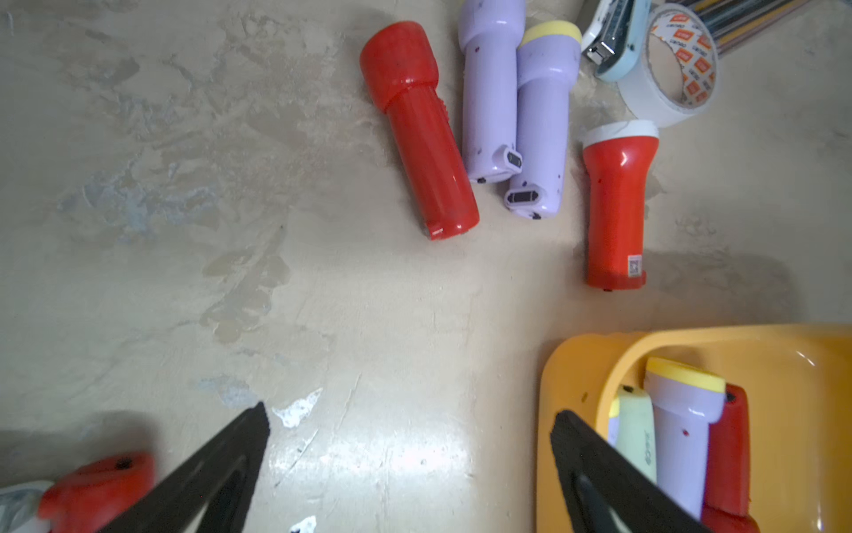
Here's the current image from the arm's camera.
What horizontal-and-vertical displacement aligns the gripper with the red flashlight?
Roughly 0.003m to the right and 0.069m up.
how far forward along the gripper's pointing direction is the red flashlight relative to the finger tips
I'd say 0.137m.
